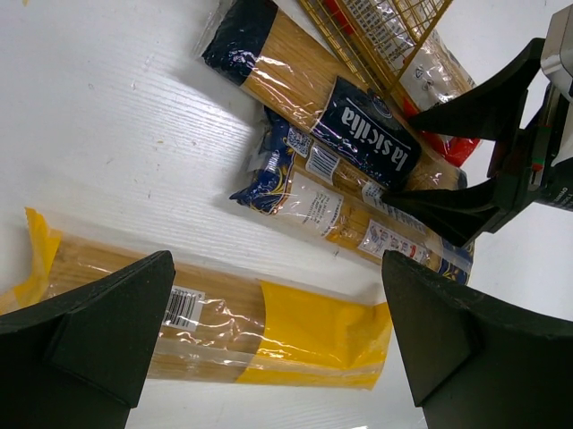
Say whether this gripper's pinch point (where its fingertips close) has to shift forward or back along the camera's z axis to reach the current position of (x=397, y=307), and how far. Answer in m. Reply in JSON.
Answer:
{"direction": "back", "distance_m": 0.019}

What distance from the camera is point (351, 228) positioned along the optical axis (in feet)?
0.942

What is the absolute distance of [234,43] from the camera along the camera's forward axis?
225mm

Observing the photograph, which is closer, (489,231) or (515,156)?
(515,156)

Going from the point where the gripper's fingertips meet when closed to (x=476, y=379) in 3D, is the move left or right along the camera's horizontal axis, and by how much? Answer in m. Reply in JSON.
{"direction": "right", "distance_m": 0.046}

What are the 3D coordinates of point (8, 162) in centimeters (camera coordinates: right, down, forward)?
(-15.5, -3.2, 19.1)

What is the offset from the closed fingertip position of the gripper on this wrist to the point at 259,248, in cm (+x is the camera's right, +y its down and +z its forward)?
(-1.7, 0.7, 12.4)

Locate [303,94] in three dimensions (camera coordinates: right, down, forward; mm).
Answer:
(10, -88, 246)

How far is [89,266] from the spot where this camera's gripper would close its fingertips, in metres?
0.113

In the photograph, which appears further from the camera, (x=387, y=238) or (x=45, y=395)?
(x=387, y=238)

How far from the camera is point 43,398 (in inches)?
2.92

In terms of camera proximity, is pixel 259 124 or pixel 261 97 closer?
pixel 261 97

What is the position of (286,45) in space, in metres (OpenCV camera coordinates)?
(-0.001, -0.121, 0.242)

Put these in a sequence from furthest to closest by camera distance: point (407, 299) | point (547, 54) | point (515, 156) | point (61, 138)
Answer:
1. point (515, 156)
2. point (61, 138)
3. point (547, 54)
4. point (407, 299)

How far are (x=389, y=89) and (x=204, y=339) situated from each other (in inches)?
10.25

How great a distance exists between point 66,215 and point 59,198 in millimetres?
11

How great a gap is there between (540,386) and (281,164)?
0.690ft

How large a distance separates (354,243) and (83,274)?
0.196m

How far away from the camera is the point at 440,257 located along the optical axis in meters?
0.344

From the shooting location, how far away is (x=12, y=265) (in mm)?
194

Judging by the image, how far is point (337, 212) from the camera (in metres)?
0.279

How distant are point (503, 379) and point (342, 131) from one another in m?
0.222

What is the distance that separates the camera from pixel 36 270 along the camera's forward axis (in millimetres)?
187

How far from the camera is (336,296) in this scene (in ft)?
1.037

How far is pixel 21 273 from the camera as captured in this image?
19.6 centimetres

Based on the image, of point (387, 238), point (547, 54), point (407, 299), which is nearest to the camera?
point (407, 299)

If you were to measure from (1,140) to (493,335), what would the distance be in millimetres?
241
